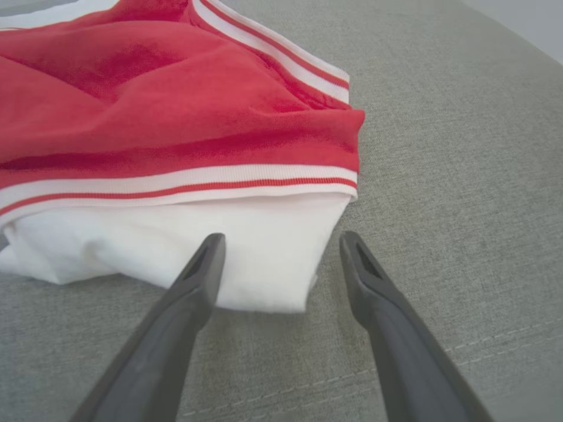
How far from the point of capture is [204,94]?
12.9 cm

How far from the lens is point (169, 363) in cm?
6.4

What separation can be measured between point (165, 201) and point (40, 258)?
5.1cm

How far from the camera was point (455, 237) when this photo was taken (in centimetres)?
12.4

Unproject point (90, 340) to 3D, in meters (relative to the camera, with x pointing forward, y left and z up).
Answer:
(0.101, 0.069, -0.047)

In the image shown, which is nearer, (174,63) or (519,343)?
(519,343)

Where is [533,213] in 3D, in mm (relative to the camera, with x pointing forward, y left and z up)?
(128, -119, -1)

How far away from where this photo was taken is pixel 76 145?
124 mm

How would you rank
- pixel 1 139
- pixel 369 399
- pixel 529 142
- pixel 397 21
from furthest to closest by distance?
pixel 397 21
pixel 529 142
pixel 1 139
pixel 369 399

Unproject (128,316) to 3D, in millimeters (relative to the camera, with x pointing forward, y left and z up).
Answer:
(108, 58, -40)

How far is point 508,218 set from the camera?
12.7 cm

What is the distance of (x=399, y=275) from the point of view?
0.383 ft

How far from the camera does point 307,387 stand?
0.322 feet

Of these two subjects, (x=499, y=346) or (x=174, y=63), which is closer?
(x=499, y=346)

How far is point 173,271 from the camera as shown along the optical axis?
0.362 feet

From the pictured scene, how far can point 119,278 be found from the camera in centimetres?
11.7

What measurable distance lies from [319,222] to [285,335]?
5.0cm

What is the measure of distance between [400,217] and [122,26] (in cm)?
16.3

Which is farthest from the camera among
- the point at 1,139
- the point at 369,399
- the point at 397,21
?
the point at 397,21

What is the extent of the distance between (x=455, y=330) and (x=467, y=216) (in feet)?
0.170

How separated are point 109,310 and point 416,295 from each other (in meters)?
0.122

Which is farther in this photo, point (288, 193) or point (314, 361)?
point (288, 193)

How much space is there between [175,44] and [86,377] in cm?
14.8
